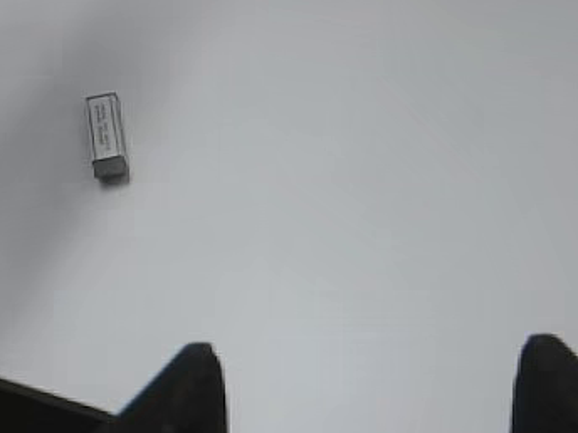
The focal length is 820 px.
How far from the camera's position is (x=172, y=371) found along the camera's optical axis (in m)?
0.109

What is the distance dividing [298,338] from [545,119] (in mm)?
178

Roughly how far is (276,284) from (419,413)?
0.092 m

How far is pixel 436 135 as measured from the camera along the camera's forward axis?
0.430m

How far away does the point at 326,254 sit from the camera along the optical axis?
39.5 centimetres

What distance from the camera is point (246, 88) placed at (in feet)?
1.527

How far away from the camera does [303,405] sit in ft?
1.159

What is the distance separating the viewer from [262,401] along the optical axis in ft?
1.171

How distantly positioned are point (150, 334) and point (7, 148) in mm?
145

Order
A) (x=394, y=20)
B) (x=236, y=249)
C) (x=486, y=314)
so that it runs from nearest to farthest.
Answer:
1. (x=486, y=314)
2. (x=236, y=249)
3. (x=394, y=20)

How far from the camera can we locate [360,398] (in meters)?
0.351

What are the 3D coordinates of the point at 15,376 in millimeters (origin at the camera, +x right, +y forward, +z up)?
(-119, 380, -71)

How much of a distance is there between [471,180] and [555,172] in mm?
43

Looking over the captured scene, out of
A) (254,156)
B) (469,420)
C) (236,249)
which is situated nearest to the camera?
(469,420)

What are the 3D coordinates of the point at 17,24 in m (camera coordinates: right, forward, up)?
(-0.159, 0.515, 0.114)

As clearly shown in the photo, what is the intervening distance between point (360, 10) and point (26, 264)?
0.771 feet

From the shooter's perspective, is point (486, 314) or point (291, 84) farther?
point (291, 84)

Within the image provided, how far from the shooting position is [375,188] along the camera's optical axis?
41.4 centimetres

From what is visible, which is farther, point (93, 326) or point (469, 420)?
point (93, 326)

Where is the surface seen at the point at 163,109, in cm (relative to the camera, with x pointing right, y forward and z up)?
(-6.8, 46.2, 5.8)

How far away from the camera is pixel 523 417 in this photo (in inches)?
4.35

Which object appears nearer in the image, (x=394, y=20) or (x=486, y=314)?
(x=486, y=314)

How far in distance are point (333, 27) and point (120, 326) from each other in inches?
8.45
